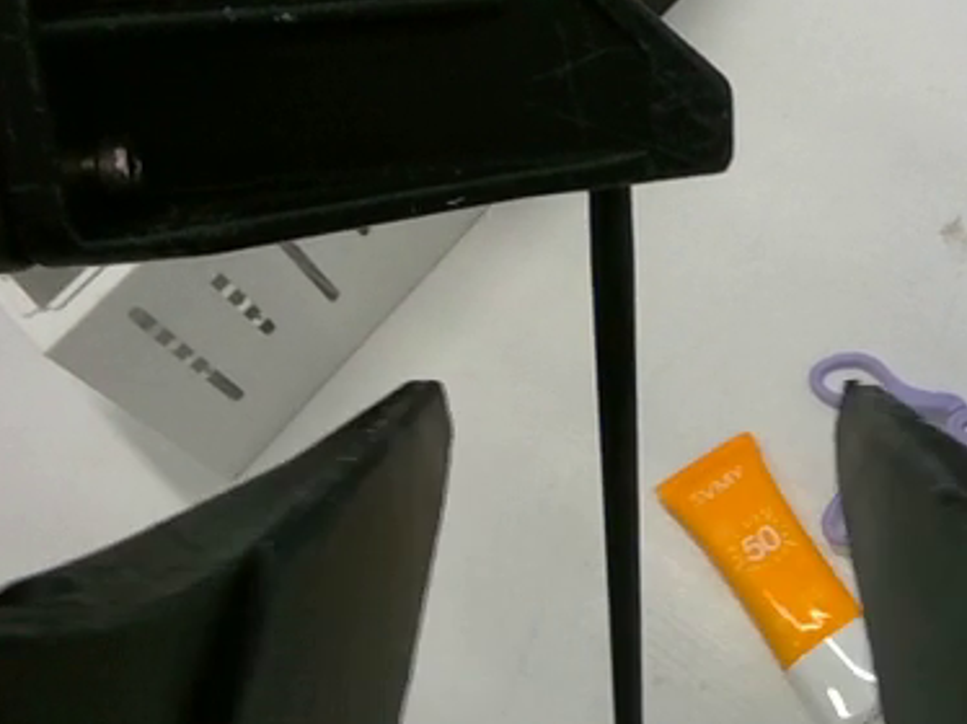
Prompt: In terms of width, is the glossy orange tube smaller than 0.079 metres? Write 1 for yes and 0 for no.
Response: 1

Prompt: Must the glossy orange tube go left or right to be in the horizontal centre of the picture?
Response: left

